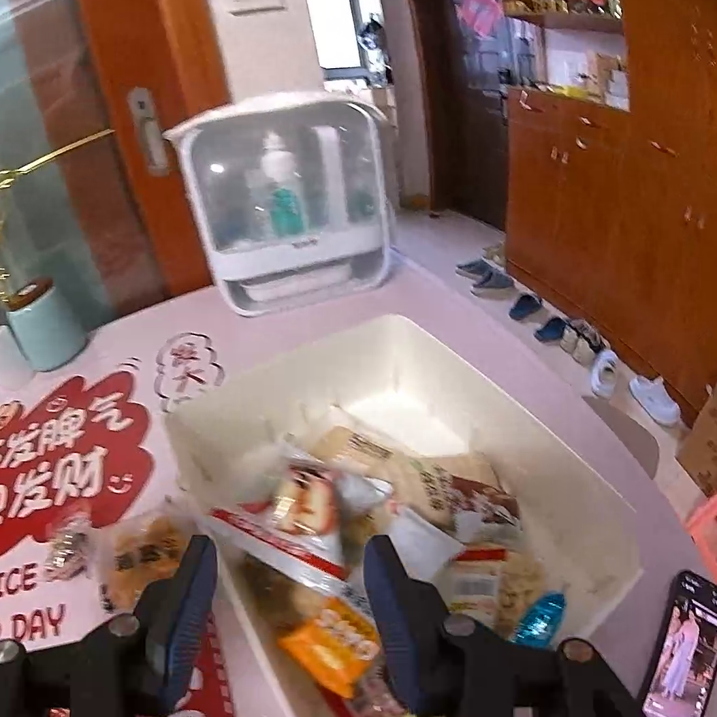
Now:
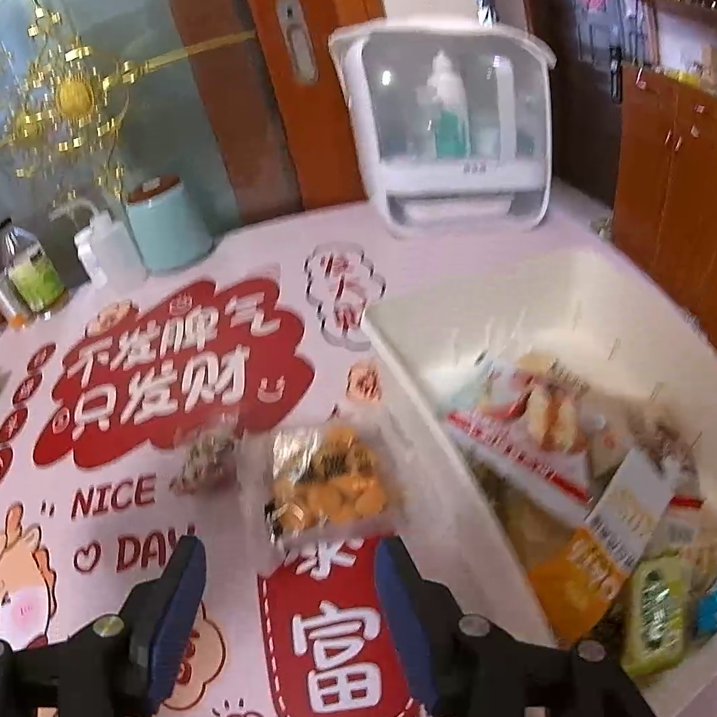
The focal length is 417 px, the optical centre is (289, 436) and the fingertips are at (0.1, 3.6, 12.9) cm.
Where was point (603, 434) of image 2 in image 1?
[387, 502]
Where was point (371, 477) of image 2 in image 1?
[178, 562]
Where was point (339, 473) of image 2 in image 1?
[153, 560]
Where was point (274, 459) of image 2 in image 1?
[114, 549]
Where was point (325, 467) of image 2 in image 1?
[143, 555]
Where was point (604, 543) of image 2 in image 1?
[360, 608]
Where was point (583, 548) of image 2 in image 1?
[333, 615]
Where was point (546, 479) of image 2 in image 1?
[300, 558]
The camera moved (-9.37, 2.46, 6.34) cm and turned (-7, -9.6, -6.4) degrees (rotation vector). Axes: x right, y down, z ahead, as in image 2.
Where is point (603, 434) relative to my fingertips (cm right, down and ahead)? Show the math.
In image 1: (387, 502)
Lens distortion: too large to triangulate
Depth: about 22.5 cm
Right of the camera: about 21.4 cm
Down from the camera: about -0.1 cm
Offset = (right, down, depth) - fingertips = (21.4, -0.1, 22.5) - (0.1, 3.6, 12.9) = (21.3, -3.7, 9.6) cm
Between the fingers? no
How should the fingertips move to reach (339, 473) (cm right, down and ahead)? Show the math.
In image 1: (153, 560)
Lens distortion: too large to triangulate
Depth: about 26.4 cm
Right of the camera = (x - centre x) * depth / focal length = (339 - 289) * 26.4 / 417 = 3.2 cm
Down from the camera = (y - centre y) * depth / focal length = (473 - 436) * 26.4 / 417 = 2.3 cm
Offset = (right, down, depth) - fingertips = (3.2, 2.3, 26.4) - (0.1, 3.6, 12.9) = (3.1, -1.3, 13.5) cm
Between the fingers? no
